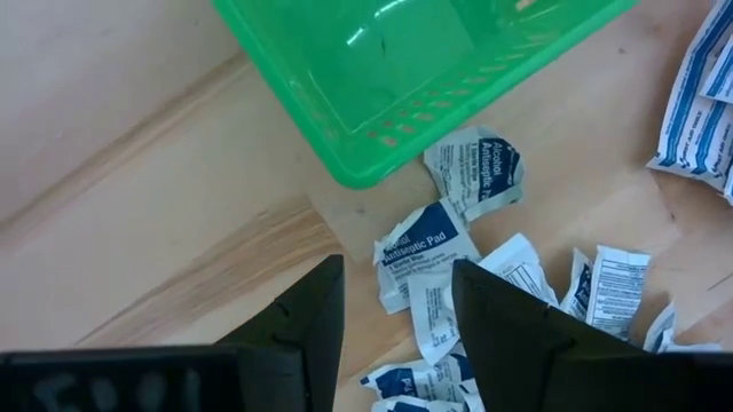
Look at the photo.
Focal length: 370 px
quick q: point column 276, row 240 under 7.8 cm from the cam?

Nope

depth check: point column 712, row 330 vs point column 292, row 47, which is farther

Point column 712, row 330

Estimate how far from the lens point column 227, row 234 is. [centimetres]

15.7 cm

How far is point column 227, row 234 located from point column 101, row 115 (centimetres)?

6.7 cm

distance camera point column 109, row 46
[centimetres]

14.2 cm

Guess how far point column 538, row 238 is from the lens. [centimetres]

17.5 cm

